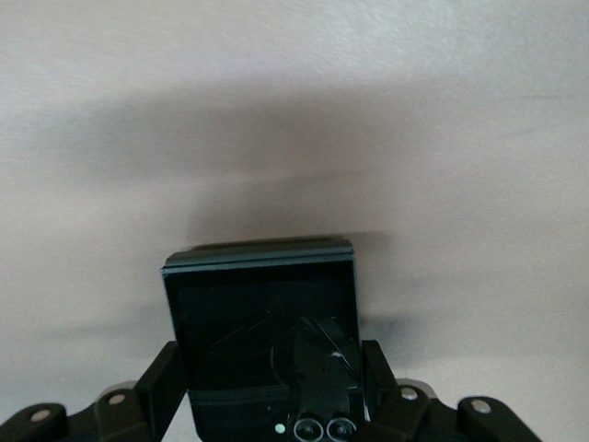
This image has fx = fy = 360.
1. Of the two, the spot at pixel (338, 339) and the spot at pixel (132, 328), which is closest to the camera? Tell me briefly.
The spot at pixel (338, 339) is closer.
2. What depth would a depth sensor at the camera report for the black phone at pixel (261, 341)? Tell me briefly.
Depth: 13.5 centimeters.
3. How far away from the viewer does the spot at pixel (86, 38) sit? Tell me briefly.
The camera is 12.4 centimeters from the spot at pixel (86, 38).
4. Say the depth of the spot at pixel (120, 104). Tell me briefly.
The depth is 13.1 centimeters.
